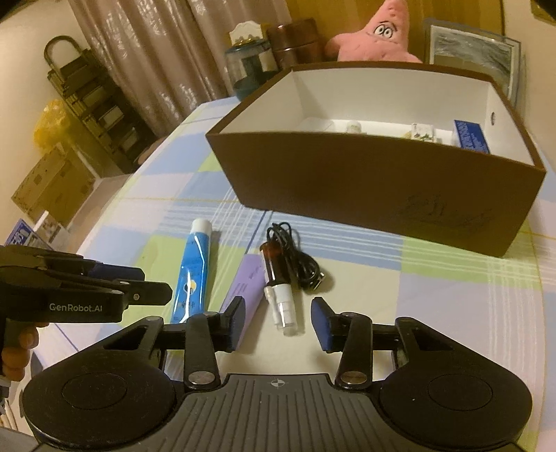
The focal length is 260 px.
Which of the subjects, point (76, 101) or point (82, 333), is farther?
point (76, 101)

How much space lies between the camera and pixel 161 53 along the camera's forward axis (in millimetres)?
1319

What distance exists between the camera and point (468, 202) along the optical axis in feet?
0.593

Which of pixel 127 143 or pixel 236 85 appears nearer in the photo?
pixel 236 85

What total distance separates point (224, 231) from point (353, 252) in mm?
171

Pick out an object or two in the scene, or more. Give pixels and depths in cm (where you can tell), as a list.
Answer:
- clear spray bottle [280,289]
- blue carton [471,136]: 23.0 cm
- coiled black cable [302,264]

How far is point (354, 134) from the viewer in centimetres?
19.1

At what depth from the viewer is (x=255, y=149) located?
25.7 centimetres

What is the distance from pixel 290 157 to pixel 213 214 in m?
0.170

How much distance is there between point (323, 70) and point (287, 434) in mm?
468

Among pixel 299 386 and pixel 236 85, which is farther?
pixel 236 85

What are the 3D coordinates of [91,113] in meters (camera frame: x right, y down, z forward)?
(-1.517, -1.047, 1.534)

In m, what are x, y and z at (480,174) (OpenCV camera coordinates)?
(0.159, -0.053, 0.154)

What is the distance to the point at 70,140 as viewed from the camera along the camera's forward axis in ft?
4.550

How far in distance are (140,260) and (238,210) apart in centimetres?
16.9

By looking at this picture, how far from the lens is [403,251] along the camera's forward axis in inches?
9.79

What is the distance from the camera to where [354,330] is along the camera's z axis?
8.4cm

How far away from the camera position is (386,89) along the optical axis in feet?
1.130
